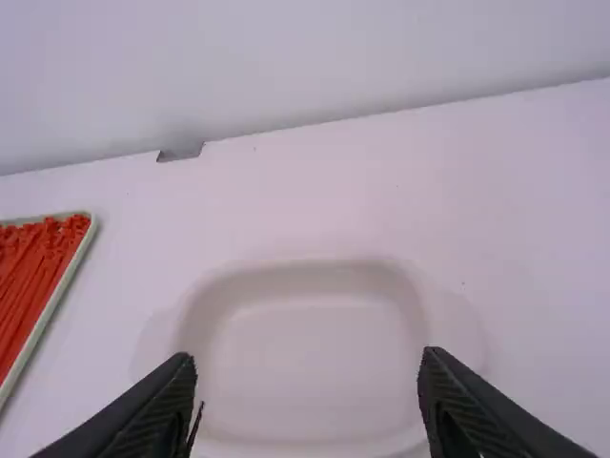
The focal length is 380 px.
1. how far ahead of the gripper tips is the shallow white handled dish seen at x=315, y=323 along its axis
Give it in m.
0.171 m or so.
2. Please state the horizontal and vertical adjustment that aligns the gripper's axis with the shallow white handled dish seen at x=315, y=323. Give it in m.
Move 0.006 m right and 0.125 m down.
